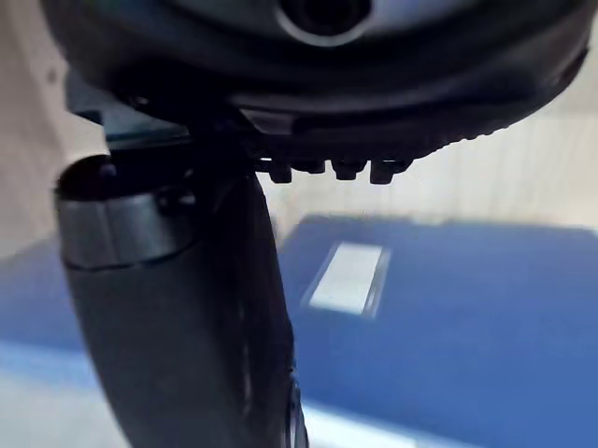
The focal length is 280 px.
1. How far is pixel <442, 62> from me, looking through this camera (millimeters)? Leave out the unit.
40
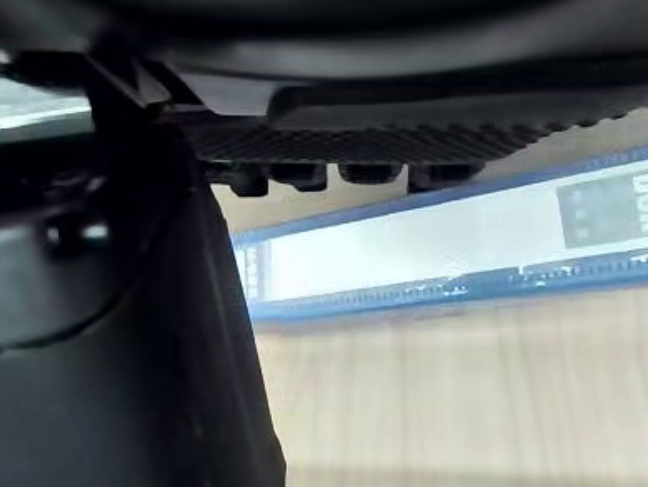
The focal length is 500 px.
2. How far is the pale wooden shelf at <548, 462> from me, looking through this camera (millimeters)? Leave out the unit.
267
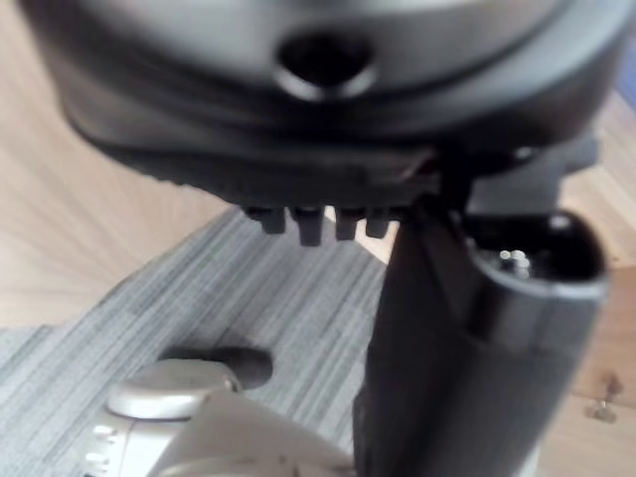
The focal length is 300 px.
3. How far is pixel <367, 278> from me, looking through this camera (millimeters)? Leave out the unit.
686
